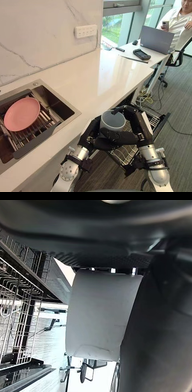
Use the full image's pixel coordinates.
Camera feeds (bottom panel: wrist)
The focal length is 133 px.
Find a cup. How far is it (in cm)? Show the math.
Location: (98, 314)
Edges: (89, 358), (109, 272)
Span in pixels = √((109 − 89)² + (358 − 272)²) = 88 px
Physical span ≈ 5.8 cm
Depth = focal length × physical span ÷ span in pixels = 133 × 5.8 ÷ 88 = 8.8 cm
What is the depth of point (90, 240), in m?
0.049
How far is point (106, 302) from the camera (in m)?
0.082
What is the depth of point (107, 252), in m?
0.057
